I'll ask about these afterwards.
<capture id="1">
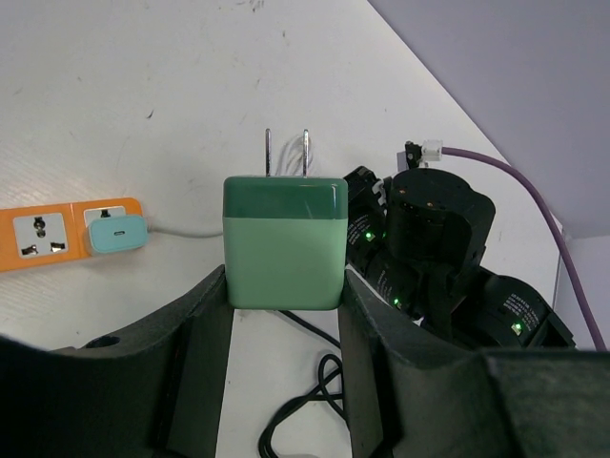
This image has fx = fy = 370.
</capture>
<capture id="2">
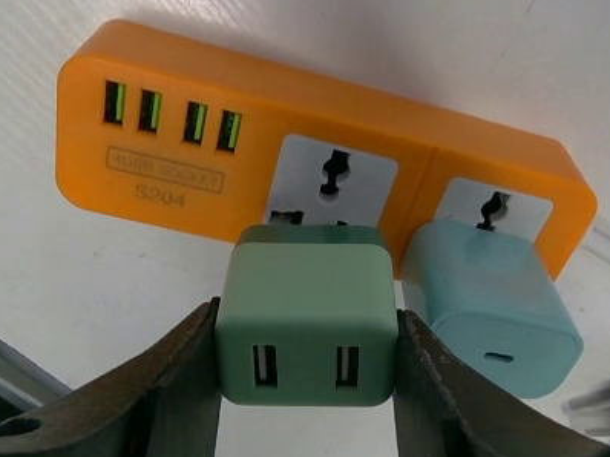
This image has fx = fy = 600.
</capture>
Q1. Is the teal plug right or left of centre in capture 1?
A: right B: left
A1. B

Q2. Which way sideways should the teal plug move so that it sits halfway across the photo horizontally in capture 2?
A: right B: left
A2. B

